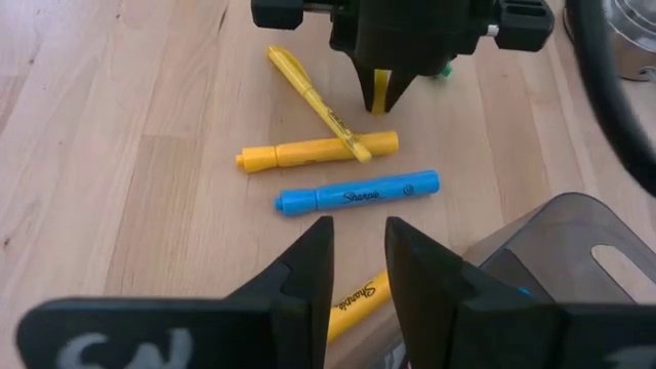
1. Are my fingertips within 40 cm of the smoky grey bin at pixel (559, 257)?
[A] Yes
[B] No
[A] Yes
